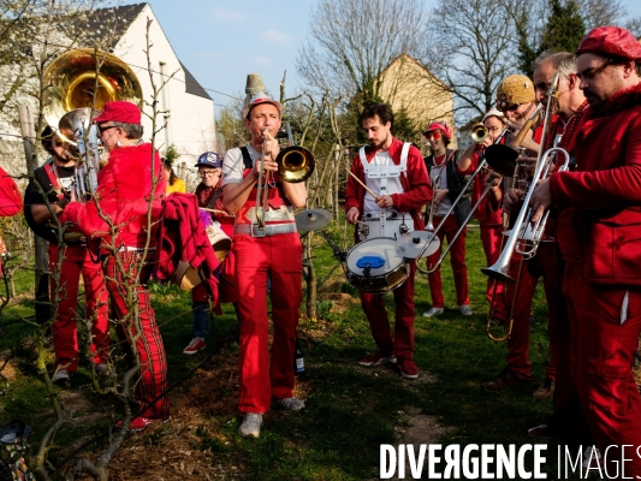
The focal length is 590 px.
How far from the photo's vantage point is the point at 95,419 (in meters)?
4.23

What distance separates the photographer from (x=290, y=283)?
4.10 m

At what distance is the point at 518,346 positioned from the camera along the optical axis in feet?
14.6

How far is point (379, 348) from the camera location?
531 cm

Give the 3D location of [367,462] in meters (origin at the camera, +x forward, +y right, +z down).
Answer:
(3.54, 0.28, 1.34)

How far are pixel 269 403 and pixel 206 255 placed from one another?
3.61 feet

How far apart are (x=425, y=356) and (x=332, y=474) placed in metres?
2.34

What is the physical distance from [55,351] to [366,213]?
115 inches

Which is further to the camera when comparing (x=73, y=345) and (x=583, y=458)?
(x=73, y=345)

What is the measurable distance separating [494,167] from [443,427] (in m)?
1.78

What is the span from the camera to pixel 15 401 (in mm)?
4641

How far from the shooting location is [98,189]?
12.0ft

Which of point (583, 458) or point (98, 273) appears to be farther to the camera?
point (98, 273)

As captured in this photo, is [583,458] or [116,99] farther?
[116,99]

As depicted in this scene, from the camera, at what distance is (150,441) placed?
3573mm

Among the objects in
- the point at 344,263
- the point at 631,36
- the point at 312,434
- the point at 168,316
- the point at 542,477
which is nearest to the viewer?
the point at 631,36

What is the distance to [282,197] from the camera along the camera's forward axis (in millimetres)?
4139

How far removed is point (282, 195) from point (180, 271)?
87cm

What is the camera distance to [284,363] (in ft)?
14.0

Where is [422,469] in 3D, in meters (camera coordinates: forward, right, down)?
(3.45, 0.60, 1.35)

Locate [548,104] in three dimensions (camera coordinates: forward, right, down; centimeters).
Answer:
(321, 126, -75)

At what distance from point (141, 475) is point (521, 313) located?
9.41 feet

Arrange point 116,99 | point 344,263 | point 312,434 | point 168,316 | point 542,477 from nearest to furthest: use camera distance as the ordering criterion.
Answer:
point 542,477
point 312,434
point 344,263
point 116,99
point 168,316
